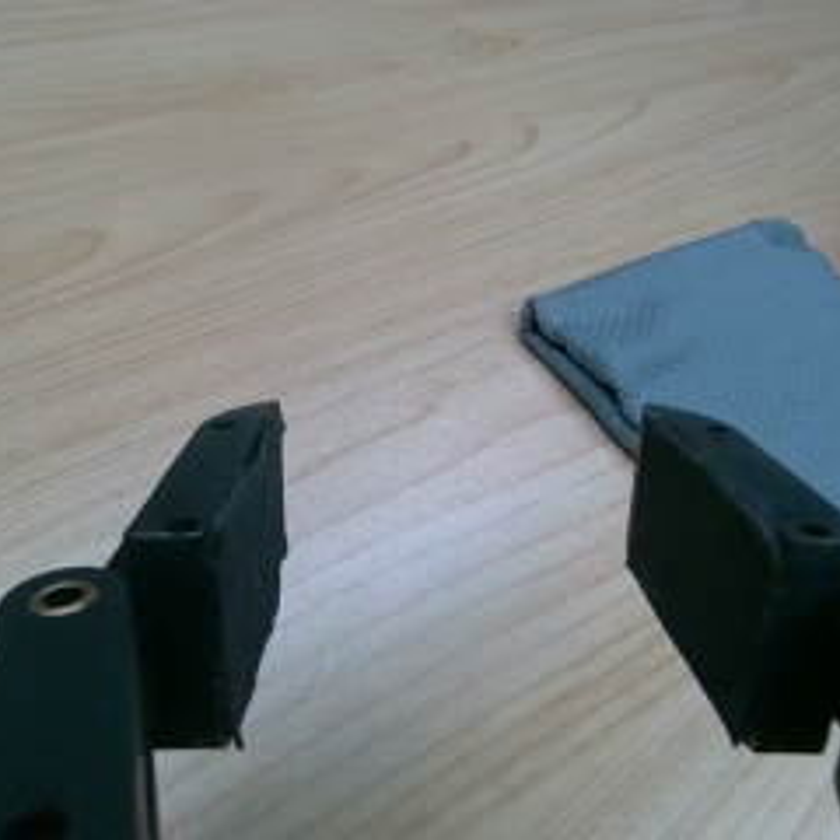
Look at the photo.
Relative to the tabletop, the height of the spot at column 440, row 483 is 0.0 inches.
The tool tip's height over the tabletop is 2.0 inches.
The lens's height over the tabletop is 5.5 inches.
